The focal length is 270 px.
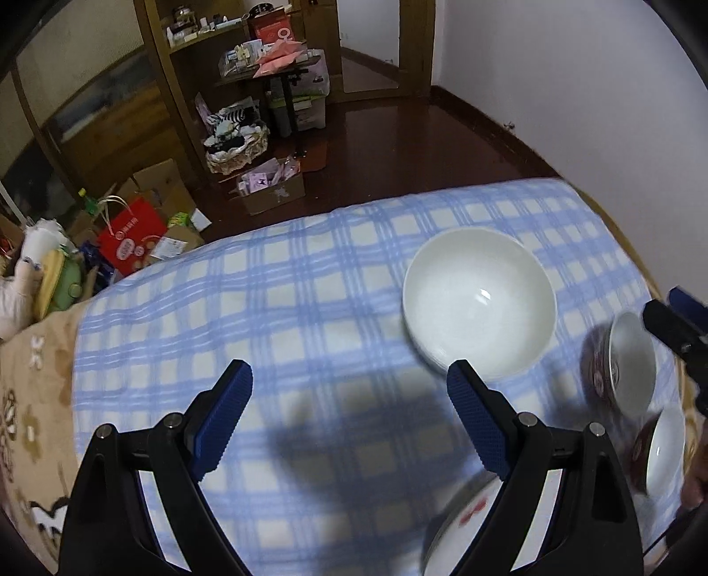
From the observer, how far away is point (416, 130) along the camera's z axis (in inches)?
52.19

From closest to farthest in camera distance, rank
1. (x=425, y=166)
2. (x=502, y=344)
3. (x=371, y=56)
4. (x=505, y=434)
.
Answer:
(x=505, y=434) < (x=502, y=344) < (x=425, y=166) < (x=371, y=56)

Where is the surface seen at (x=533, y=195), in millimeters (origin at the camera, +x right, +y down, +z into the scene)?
(276, -140, 326)

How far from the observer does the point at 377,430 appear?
19.7 cm

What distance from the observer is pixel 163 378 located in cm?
23.6

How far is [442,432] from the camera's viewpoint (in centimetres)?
19.2

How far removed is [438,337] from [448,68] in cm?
198.3

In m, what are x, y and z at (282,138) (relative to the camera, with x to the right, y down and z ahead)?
(-0.344, -0.764, 1.217)

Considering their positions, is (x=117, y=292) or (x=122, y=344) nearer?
(x=122, y=344)

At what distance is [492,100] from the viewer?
3.737ft

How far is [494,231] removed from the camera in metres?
0.219

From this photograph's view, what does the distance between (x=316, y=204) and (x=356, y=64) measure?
1240 mm

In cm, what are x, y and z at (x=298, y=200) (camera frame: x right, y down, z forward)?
(-20.0, -33.5, 99.5)

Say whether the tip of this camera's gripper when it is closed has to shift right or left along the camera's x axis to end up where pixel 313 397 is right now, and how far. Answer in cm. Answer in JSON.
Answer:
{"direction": "left", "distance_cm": 3.1}

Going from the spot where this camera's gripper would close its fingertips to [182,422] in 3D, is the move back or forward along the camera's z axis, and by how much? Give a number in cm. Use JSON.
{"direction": "back", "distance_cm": 6.7}

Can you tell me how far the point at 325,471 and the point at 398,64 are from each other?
2.100 m

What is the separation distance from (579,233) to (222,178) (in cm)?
115.1

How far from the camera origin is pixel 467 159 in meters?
1.181

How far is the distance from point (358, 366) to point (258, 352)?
92mm

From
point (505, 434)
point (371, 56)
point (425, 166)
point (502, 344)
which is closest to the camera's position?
point (505, 434)

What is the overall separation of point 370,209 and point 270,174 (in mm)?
768

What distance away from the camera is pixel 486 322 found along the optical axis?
0.240 meters

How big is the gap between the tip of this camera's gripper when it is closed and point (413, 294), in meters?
0.103

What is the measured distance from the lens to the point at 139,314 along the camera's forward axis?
0.904 ft

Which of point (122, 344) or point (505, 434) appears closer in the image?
point (505, 434)

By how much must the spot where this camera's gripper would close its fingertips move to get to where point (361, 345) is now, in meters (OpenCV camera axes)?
(0.010, 0.015, 0.106)
